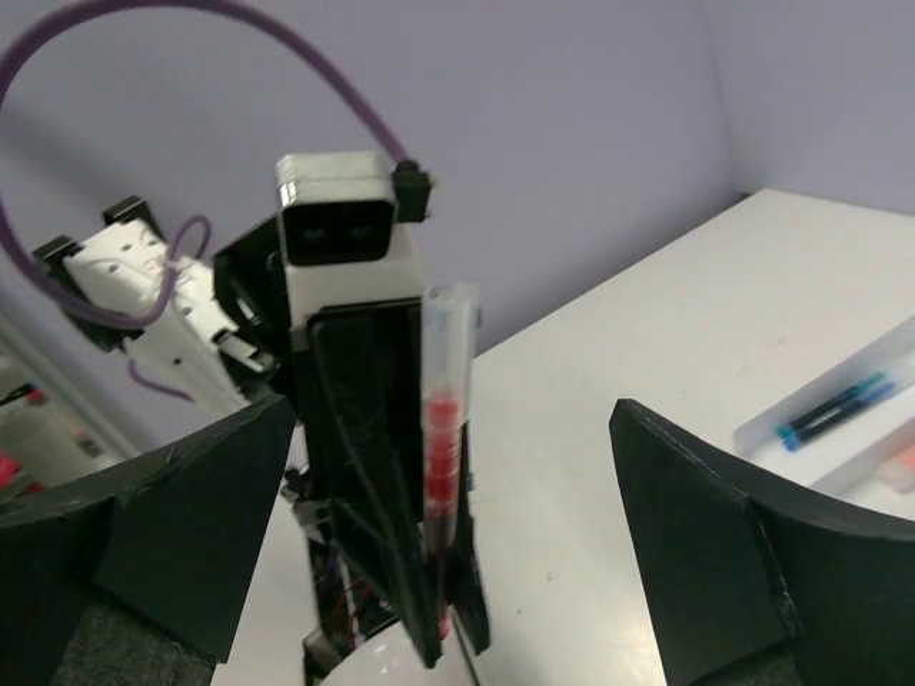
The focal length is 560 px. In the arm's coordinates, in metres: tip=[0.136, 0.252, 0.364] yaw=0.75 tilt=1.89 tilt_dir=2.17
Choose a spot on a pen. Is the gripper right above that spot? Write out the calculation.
Pen: at (449, 306)
Going straight down, the gripper lands at: (447, 410)
Error right in the picture ≈ 0.013 m
Error up in the picture ≈ 0.000 m
Picture right, in the arm's axes = (cos(yaw), sin(yaw)) = (cos(0.75), sin(0.75)) = (0.732, 0.682)
Picture up, in the arm's axes = (-sin(yaw), cos(yaw)) = (-0.682, 0.732)
Move = error right * picture right + error up * picture up = 0.013 * (0.732, 0.682) + 0.000 * (-0.682, 0.732) = (0.010, 0.009) m
New position = tip + move = (0.136, 0.252) + (0.010, 0.009) = (0.146, 0.261) m
Length of the move = sqrt(0.010^2 + 0.009^2) = 0.013 m
Lined up (within 0.02 m)? 0.013 < 0.02, so yes
